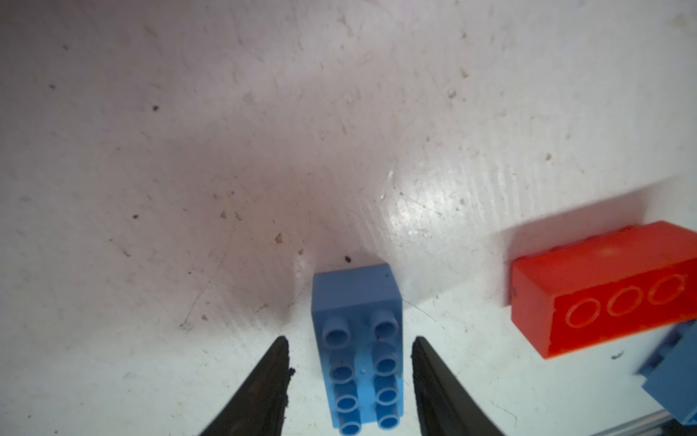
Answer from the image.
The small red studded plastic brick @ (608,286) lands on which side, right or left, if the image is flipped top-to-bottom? Right
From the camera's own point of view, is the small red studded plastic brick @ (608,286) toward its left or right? Right
